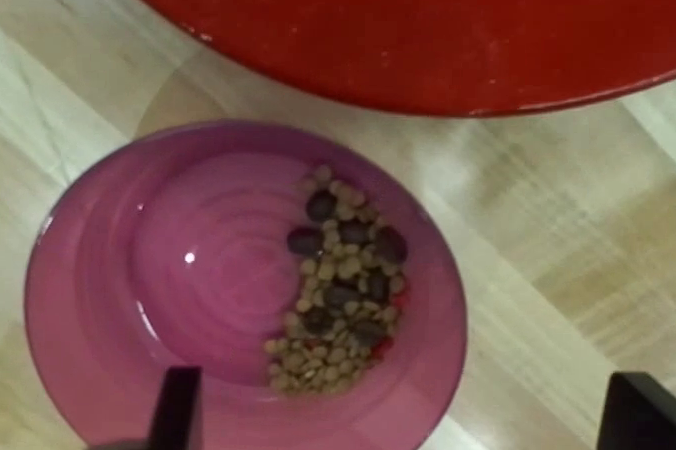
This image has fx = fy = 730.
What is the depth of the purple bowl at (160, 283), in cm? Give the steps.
Physical span ≈ 14.8 cm
Opposite edges: (46, 223), (451, 396)
Apparent span = sqrt((451 - 46)^2 + (396 - 223)^2) = 440 px
Depth = focal length * physical span / apparent span = 730 * 14.8 / 440 = 24.6 cm
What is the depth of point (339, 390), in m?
0.262
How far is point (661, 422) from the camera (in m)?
0.137
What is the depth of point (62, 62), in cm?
22.2
